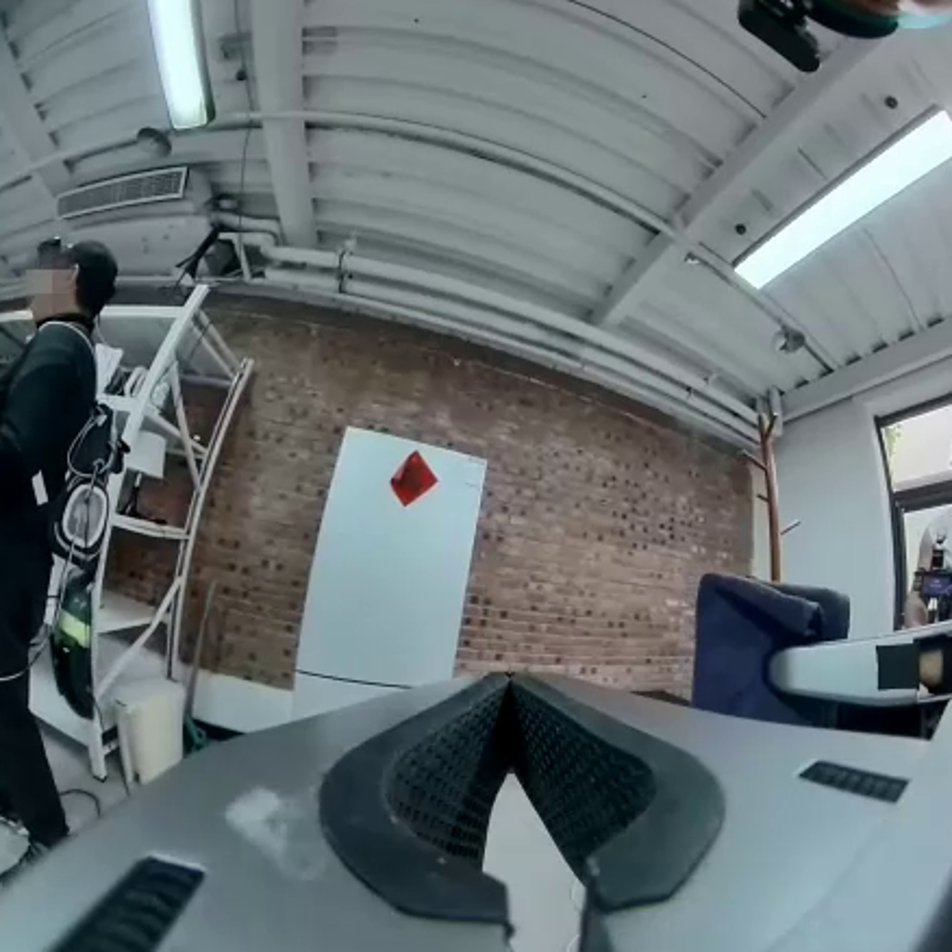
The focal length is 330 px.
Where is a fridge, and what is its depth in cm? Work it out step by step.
Location: (381, 570)
Opposite edges: (308, 570), (465, 596)
Apparent span = sqrt((465 - 308)**2 + (596 - 570)**2) = 159 px
Real span ~ 53.1 cm
Distance from the camera = focal length * real span / apparent span = 330 * 53.1 / 159 = 110.2 cm
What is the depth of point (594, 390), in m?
2.21
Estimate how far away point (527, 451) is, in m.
1.97
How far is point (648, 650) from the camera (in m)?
2.03
